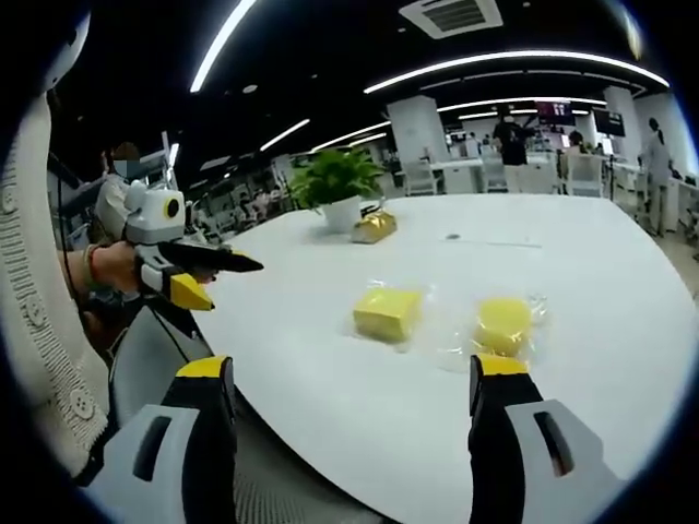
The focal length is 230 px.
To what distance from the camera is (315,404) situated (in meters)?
0.243

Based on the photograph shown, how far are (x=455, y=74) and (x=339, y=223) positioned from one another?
5.101 m

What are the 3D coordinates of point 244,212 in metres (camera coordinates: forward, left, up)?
(4.759, 2.423, 1.064)

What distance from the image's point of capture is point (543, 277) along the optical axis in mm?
317

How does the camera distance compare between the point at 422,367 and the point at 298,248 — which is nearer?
the point at 422,367

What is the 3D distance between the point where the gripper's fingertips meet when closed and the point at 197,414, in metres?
0.099

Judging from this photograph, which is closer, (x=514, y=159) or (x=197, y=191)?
(x=514, y=159)

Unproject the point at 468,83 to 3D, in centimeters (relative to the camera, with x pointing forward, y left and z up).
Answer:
(369.7, -273.3, 411.7)

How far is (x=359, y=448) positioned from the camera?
6.93 inches

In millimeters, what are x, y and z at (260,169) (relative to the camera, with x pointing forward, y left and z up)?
(4991, 2194, 2170)

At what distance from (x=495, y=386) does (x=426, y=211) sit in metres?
0.932

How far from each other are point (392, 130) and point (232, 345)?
5537 mm

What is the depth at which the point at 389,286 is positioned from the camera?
46.0cm

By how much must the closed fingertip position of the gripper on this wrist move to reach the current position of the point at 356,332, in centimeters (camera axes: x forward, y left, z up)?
(23.0, 0.3, -6.2)

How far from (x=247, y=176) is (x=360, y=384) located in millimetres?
5752

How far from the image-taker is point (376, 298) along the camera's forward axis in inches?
14.14

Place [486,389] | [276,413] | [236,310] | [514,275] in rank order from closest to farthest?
1. [486,389]
2. [276,413]
3. [514,275]
4. [236,310]

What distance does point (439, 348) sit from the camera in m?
0.277

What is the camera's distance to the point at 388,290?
14.59 inches

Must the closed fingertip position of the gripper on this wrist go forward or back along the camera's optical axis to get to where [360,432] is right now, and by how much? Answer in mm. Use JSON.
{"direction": "forward", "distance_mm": 66}

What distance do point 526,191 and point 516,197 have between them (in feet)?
6.712

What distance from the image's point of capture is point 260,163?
16.250 ft

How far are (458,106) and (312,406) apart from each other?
622.2cm

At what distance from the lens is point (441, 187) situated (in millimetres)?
3118

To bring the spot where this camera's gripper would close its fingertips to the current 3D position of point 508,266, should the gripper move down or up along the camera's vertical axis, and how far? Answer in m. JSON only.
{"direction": "up", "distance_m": 0.040}

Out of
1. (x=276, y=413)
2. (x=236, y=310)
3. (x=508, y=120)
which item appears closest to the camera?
(x=276, y=413)

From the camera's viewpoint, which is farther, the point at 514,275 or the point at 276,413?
the point at 514,275
